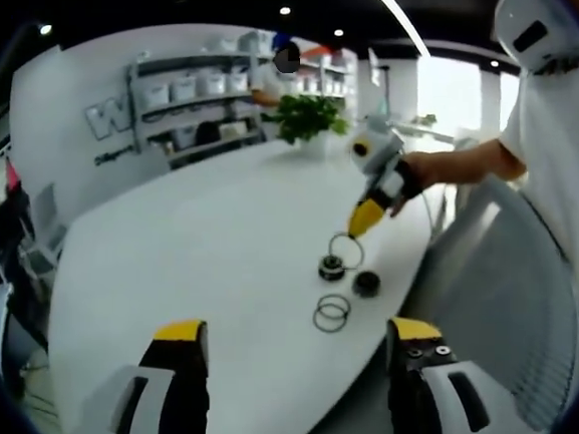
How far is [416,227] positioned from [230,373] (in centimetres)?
44.3

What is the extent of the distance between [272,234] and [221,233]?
4.62 inches

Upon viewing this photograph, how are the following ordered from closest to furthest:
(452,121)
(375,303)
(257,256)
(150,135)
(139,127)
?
1. (375,303)
2. (257,256)
3. (139,127)
4. (150,135)
5. (452,121)

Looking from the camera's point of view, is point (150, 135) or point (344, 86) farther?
point (344, 86)

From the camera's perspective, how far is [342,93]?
3718 millimetres

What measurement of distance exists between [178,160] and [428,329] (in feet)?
9.020

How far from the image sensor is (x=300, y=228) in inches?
17.64

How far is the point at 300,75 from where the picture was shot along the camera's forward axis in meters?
3.048

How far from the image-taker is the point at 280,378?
0.183m

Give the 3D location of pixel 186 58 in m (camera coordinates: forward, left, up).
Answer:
(1.601, 1.098, 1.690)

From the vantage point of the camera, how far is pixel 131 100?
1694 millimetres

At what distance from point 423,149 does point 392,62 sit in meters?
4.644

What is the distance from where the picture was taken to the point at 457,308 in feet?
0.558

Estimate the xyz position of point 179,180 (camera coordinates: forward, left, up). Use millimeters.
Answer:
(857, 494, 164)

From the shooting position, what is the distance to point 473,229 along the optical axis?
0.766 ft

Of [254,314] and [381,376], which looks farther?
[254,314]

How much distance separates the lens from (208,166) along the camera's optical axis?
1.008m

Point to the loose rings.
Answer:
[332,312]
